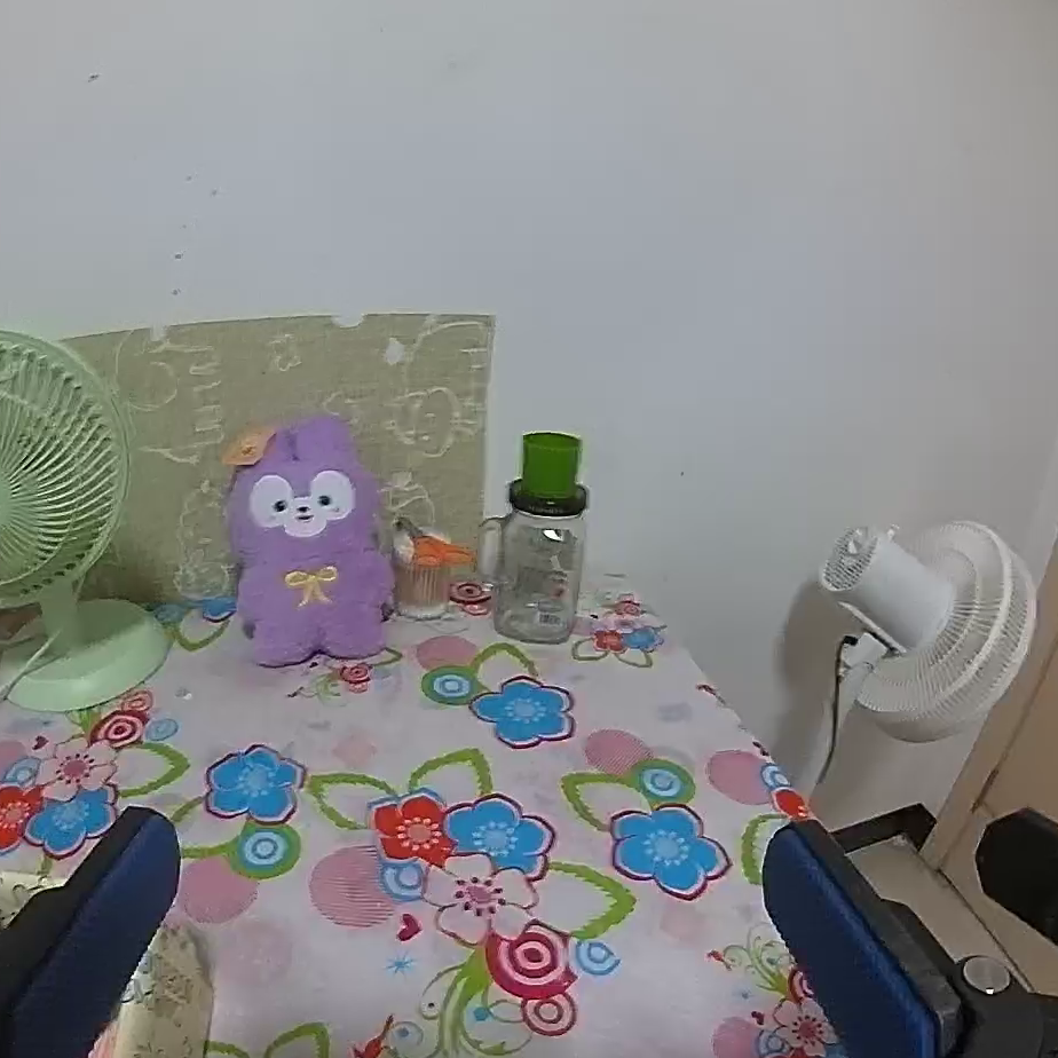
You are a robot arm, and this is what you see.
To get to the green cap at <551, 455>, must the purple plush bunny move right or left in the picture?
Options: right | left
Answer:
right
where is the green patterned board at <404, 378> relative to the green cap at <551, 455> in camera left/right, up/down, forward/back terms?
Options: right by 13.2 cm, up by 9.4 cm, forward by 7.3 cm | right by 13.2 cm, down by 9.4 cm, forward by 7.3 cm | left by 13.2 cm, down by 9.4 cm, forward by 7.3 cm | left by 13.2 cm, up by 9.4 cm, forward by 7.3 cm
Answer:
left by 13.2 cm, up by 9.4 cm, forward by 7.3 cm
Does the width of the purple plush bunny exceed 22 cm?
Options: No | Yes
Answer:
No
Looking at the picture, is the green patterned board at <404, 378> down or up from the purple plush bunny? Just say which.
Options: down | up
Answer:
up
